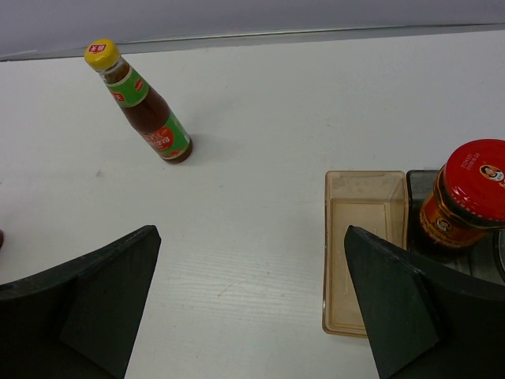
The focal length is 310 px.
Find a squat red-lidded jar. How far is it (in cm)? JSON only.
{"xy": [463, 208], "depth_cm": 22.6}
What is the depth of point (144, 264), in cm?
13.0
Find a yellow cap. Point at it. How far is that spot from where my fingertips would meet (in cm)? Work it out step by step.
Where the fingertips would meet: pixel (249, 232), depth: about 14.9 cm
Yellow cap: pixel (102, 54), depth: about 29.9 cm
Forward = object depth - fingertip depth = 29.9 - 14.9 = 15.0 cm
Right of the fingertips: about -14.3 cm
Down from the fingertips: about -15.0 cm
Straight-line distance = sqrt(forward^2 + right^2 + down^2) = sqrt(15.0^2 + (-14.3)^2 + (-15.0)^2) = 25.6 cm
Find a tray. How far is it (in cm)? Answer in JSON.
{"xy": [368, 200], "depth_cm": 37.0}
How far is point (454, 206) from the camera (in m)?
0.23
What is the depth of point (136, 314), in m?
0.12
